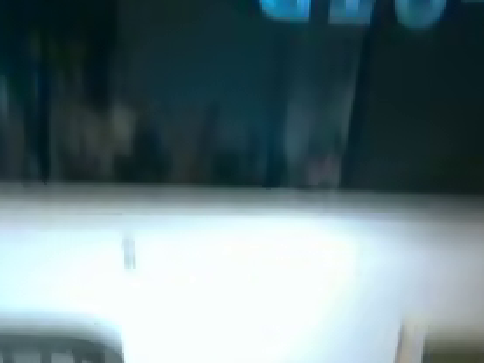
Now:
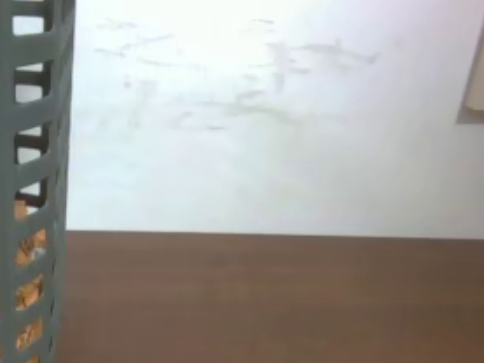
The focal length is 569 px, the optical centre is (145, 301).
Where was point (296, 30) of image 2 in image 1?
out of view
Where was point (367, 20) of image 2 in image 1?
[307, 361]
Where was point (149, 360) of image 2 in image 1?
out of view
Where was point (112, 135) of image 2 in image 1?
out of view
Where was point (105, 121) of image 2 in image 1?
out of view
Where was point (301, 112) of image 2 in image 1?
out of view
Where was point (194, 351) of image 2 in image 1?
out of view
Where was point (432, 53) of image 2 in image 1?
out of view
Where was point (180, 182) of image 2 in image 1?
out of view
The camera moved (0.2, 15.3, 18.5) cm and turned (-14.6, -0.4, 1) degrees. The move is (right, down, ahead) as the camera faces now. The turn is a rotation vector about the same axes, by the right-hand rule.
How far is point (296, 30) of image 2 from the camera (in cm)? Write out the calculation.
In image 1: out of view, so can't triangulate
Depth by eye: about 53.0 cm
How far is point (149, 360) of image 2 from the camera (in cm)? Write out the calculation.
In image 1: out of view, so can't triangulate
Depth by eye: about 42.0 cm
